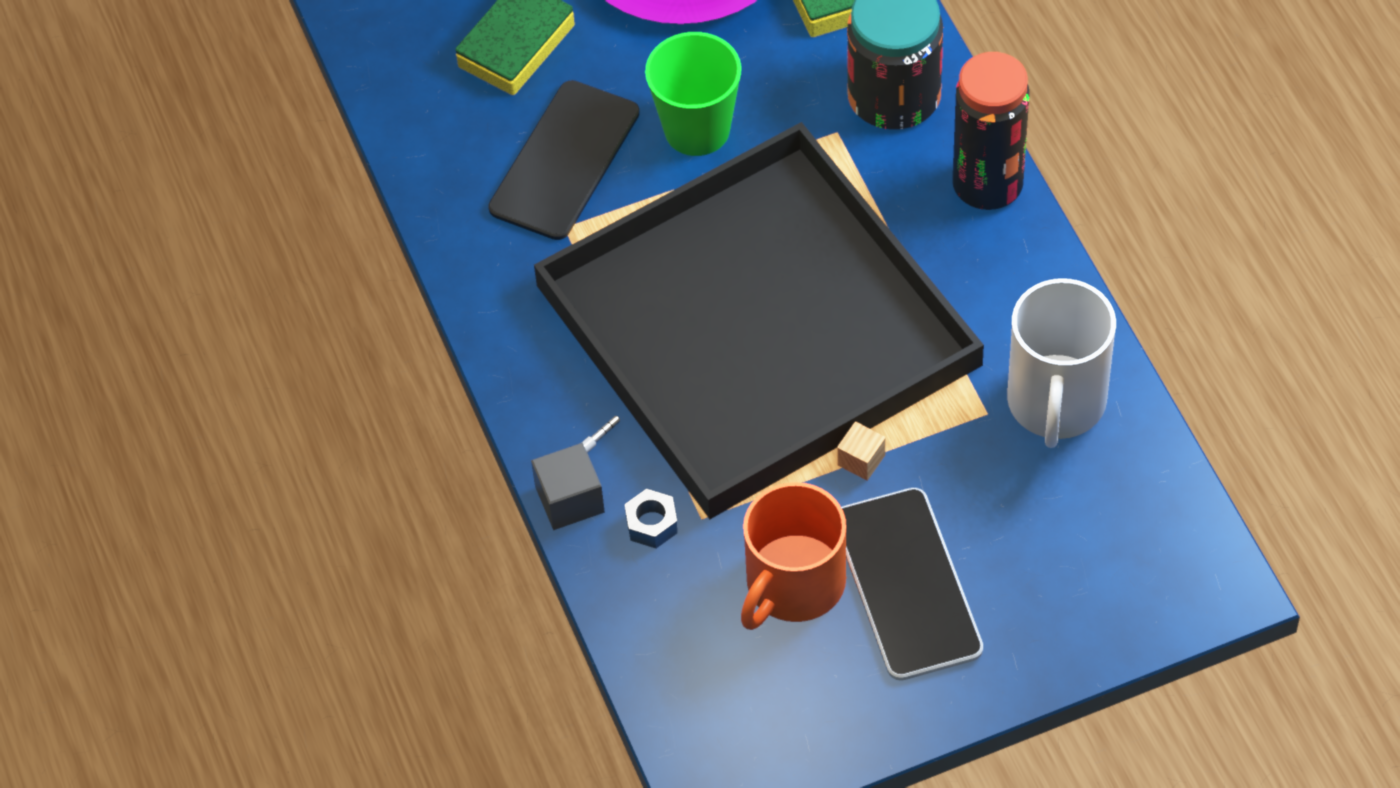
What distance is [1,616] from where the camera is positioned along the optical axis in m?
3.67

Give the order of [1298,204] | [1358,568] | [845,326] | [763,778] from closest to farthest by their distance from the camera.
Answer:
[763,778] < [845,326] < [1358,568] < [1298,204]

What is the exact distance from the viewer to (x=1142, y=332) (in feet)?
12.48

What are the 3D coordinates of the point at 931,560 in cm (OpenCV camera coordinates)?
(18.4, 13.2, 274.1)

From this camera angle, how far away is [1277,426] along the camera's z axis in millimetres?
3731

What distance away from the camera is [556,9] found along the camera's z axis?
303.1cm

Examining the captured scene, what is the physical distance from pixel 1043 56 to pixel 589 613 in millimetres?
1477

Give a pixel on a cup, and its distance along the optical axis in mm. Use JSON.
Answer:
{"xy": [694, 90], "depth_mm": 2986}

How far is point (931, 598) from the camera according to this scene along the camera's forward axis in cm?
272.3

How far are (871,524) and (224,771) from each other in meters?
1.05

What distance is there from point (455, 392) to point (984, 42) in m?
0.76

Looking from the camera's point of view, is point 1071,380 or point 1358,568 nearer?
point 1071,380

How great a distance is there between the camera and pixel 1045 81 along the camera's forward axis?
3992mm

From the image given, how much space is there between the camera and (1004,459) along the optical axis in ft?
9.18

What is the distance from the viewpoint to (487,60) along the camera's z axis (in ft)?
9.86

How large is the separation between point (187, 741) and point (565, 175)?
927 mm

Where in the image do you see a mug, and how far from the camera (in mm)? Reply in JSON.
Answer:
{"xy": [1060, 359], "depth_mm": 2842}

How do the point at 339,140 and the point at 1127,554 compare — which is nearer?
the point at 1127,554

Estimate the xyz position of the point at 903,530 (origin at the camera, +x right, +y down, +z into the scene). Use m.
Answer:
(0.162, 0.109, 2.757)
